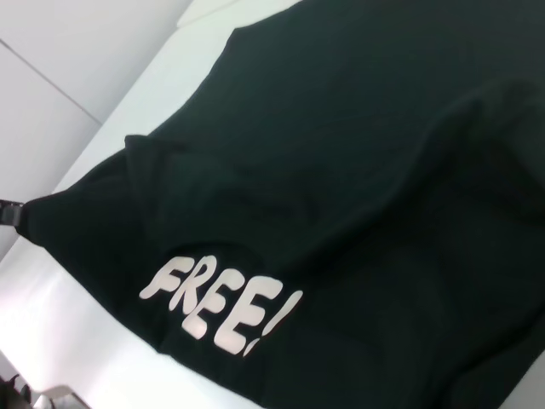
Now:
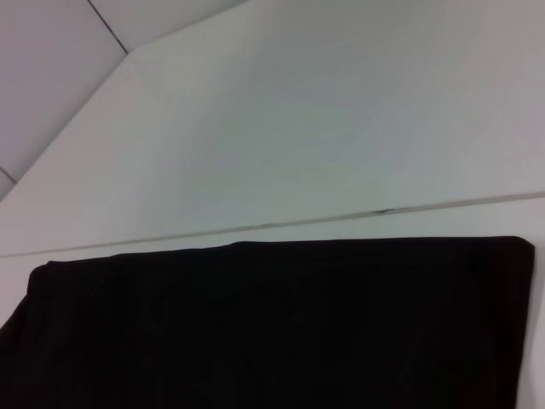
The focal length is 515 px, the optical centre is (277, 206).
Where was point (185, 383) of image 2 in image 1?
[371, 16]
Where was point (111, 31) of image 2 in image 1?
out of view
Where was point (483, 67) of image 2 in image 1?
out of view
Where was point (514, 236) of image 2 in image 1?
out of view
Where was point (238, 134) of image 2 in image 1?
out of view
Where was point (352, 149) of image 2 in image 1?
out of view
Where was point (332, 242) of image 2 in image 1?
out of view
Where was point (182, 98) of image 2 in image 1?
out of view
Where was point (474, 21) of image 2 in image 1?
out of view
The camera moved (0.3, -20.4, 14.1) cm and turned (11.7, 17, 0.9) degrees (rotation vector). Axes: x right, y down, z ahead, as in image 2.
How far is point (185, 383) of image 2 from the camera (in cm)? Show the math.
Same point in image 1: (371, 16)
Lens distortion: small
Without the rotation = (371, 16) rotated by (-11.7, -17, -0.9) degrees = (214, 130)
Shift in y = 130 - 383 = -253 px
Pixels from centre = 130 - 206 = -76 px
Depth = (focal length * move down - pixels from centre * move ahead) / shift = (515 * (-20.4) - (-76) * 14.1) / (-253) = (-10506 - (-1071.6)) / (-253) = -9434.4 / (-253) = 37.3 cm
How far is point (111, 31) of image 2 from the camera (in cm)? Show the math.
Same point in image 1: out of view, so can't triangulate
Estimated depth: about 111.4 cm
